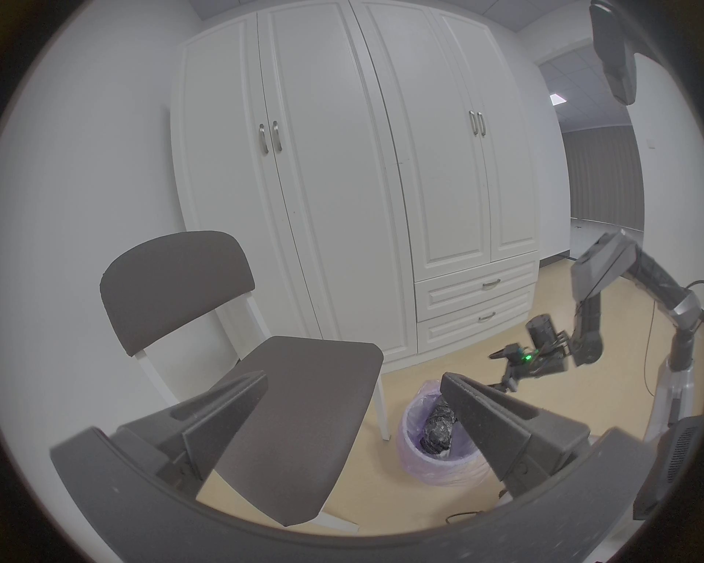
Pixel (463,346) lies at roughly 88.4 centimeters from the camera.
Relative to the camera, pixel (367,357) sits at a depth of 39.9 centimeters.
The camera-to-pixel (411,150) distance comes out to 56.4 centimeters.
